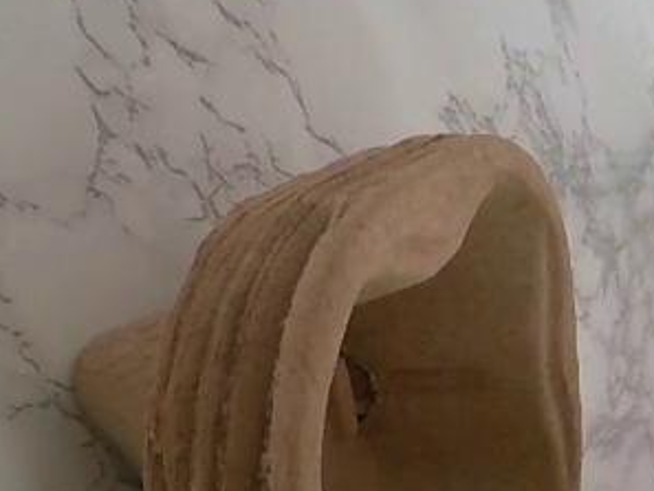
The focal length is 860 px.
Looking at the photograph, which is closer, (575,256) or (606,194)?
(575,256)

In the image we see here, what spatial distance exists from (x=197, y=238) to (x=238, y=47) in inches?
1.74

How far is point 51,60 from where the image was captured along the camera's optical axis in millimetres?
148

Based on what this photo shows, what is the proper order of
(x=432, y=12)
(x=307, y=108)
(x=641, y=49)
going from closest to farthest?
1. (x=307, y=108)
2. (x=432, y=12)
3. (x=641, y=49)

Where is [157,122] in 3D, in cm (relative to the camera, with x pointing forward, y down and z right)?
(16.9, -2.4, -3.3)

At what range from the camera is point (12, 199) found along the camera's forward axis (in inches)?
5.52

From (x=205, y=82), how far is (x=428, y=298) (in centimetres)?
6.4

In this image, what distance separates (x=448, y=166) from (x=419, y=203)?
0.012m

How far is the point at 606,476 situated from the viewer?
0.429 metres

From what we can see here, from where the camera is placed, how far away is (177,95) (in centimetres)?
17.4

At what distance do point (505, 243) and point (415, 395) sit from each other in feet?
0.137

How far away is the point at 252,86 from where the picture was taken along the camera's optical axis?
0.638 ft

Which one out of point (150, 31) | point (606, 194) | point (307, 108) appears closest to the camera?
point (150, 31)

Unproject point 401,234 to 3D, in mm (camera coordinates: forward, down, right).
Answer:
(121, -1, 10)

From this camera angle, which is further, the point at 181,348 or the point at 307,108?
the point at 307,108

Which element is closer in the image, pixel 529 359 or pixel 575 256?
pixel 529 359

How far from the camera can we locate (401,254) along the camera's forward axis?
123 mm

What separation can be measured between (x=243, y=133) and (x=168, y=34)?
0.029m

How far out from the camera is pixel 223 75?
18.7 cm

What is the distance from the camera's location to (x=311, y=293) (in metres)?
0.108

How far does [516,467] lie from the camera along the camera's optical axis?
0.185 m

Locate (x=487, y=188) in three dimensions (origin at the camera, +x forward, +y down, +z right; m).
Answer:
(0.147, -0.009, 0.026)

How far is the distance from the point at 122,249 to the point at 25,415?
0.119 ft
